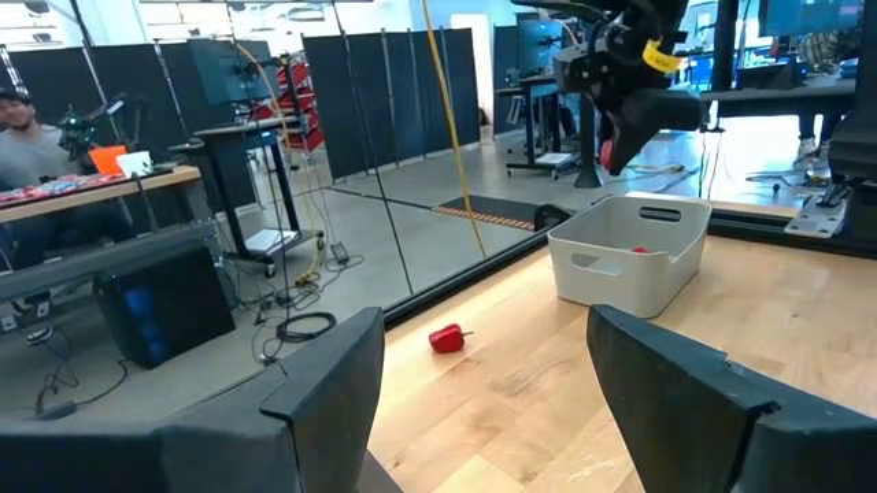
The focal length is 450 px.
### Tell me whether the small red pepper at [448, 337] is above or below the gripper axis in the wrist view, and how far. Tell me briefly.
Target offset 0.195 metres down.

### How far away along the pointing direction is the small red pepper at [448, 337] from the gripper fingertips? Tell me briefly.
0.321 metres forward.

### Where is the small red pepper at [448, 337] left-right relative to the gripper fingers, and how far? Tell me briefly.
0.004 metres left or so.

